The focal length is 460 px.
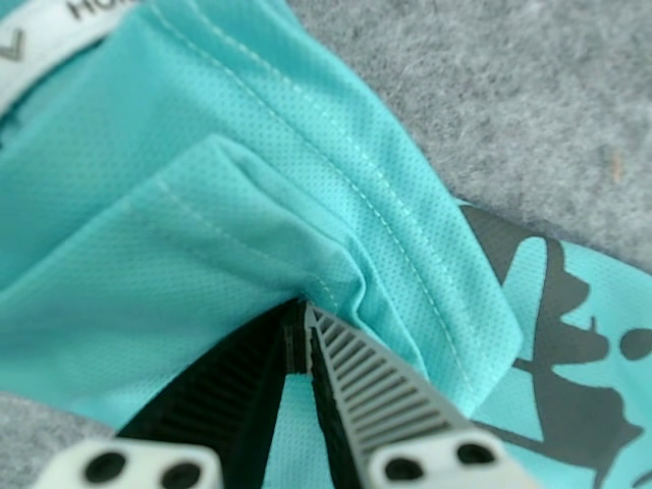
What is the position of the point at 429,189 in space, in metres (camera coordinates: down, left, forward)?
(-0.013, -0.028, 0.115)

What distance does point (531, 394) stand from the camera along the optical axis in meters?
0.135

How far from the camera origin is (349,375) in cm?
9.5

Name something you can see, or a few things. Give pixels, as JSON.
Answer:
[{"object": "teal shirt", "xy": [205, 204]}]

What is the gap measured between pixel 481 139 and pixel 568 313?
55 mm

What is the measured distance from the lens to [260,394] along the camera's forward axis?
9.5cm

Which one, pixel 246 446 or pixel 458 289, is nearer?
pixel 246 446

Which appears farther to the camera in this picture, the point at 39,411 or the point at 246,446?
the point at 39,411

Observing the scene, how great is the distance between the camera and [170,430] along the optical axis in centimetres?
8.1

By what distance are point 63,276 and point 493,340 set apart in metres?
0.109

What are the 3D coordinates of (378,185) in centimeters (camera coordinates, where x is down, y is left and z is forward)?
(-1.4, -1.5, 11.6)

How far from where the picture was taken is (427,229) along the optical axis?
118 millimetres

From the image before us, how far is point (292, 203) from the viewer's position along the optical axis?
0.372ft

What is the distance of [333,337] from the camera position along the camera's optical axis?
0.356 ft

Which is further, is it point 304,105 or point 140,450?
point 304,105

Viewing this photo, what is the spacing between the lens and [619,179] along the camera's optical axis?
0.399 ft

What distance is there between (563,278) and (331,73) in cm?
8.2
